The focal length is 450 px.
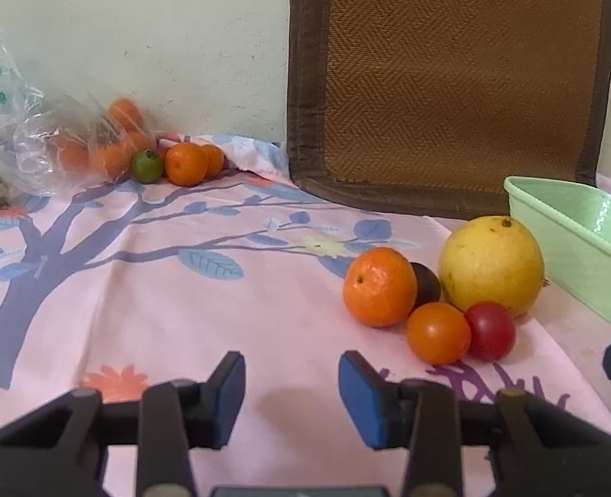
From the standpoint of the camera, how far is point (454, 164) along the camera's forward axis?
46.5cm

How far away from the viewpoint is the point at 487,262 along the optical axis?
0.746ft

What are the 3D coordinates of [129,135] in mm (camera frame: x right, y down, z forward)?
(-161, -104, 382)

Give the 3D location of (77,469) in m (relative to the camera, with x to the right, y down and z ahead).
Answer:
(-0.038, 0.036, 0.061)

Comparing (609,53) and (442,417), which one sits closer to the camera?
(442,417)

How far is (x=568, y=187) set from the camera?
387mm

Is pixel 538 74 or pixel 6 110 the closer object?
pixel 6 110

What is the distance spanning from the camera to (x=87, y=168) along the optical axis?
33.8cm

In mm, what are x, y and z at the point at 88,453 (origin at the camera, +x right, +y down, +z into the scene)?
(-42, 39, 73)

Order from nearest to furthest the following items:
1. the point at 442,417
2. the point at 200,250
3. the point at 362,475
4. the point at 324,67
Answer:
the point at 442,417
the point at 362,475
the point at 200,250
the point at 324,67

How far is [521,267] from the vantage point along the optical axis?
0.737 ft

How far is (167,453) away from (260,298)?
165 millimetres

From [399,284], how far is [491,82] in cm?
32.3

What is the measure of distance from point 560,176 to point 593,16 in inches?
8.10

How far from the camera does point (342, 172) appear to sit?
1.457 feet

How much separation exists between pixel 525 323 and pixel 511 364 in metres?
0.040

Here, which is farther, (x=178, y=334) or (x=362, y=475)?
(x=178, y=334)

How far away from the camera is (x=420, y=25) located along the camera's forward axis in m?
0.399

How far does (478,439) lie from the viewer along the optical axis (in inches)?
3.68

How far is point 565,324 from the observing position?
0.827ft

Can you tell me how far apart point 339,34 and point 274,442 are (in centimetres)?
37.1

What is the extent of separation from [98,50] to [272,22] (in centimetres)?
17.5

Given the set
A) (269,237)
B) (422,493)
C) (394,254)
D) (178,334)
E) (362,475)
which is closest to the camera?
(422,493)
